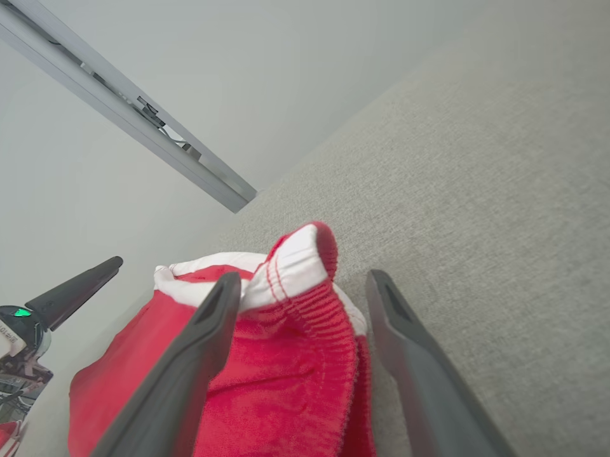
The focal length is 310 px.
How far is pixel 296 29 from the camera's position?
48.5cm

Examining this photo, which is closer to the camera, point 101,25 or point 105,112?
point 101,25

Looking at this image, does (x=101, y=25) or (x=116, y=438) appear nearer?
(x=116, y=438)

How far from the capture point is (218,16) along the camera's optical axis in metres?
0.466

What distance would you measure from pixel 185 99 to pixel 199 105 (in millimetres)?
25

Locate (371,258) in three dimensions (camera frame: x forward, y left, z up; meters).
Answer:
(0.165, -0.035, -0.016)

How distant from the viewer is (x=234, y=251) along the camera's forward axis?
281mm

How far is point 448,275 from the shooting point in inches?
5.19

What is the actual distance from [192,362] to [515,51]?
0.812 feet

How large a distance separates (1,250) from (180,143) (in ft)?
1.656

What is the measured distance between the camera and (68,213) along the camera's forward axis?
631 millimetres

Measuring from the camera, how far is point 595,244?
0.105 m

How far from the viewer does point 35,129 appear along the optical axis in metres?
0.526

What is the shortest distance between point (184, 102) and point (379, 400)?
1.820 ft

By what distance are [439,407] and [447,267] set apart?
0.277ft

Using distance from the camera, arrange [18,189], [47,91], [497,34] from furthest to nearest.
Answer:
[18,189] → [47,91] → [497,34]

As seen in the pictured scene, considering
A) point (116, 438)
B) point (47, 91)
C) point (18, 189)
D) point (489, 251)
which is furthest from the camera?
point (18, 189)

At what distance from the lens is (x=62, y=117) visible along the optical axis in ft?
1.708

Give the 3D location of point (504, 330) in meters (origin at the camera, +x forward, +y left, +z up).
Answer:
(0.106, -0.069, -0.035)

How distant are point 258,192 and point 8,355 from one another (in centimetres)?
48.5

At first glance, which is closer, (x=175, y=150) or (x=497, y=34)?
(x=497, y=34)

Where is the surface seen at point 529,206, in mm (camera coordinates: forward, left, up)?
(129, -92, 9)

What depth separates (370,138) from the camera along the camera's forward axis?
0.826 feet
